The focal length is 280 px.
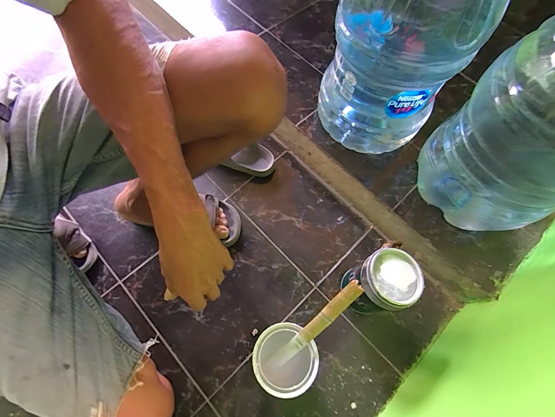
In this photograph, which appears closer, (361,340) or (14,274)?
(14,274)

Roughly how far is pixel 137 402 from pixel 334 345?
0.364m

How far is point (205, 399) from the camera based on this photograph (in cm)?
52.5

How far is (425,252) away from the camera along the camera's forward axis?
0.606m

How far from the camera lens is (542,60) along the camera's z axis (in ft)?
1.167

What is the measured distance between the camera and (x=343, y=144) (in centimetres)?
64.4

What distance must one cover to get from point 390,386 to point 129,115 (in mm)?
638

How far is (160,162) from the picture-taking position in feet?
0.898

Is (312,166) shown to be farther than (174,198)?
Yes

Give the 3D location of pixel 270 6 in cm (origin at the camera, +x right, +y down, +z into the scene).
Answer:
(-2.2, -64.4, 88.6)

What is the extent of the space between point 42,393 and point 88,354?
0.060m

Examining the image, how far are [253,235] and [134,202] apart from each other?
265 millimetres

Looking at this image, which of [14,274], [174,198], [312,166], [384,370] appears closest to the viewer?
[174,198]

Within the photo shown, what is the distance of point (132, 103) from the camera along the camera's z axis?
262 mm

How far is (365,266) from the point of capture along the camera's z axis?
1.627 ft

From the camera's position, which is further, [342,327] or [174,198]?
[342,327]

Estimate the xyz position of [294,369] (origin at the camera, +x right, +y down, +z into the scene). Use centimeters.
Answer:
(3.2, 30.5, 52.5)

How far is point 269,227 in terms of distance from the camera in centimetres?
67.3

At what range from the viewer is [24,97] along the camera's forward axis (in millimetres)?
351

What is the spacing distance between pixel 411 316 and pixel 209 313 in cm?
43.1

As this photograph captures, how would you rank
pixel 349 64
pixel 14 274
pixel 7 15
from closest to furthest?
1. pixel 14 274
2. pixel 349 64
3. pixel 7 15

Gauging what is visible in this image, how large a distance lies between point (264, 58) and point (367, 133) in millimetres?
352

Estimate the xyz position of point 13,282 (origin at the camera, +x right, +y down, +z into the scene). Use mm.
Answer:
(-322, 90, 338)
